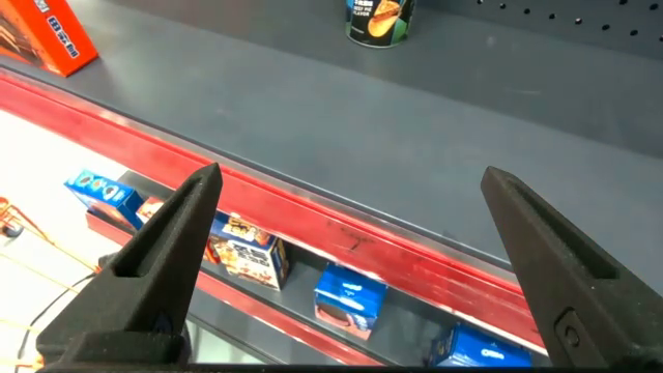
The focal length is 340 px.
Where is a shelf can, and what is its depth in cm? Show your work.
Position in the image: (378, 19)
Edges: (346, 23), (409, 23)
Size in the image = 409 - 346 = 63 px
Actual size ~ 6.8 cm
Distance from the camera = focal length * actual size / size in the image = 340 * 6.8 / 63 = 36.7 cm
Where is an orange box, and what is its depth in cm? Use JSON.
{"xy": [45, 39], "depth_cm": 29.3}
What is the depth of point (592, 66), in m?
0.367
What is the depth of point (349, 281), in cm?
47.5
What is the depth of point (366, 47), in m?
0.374
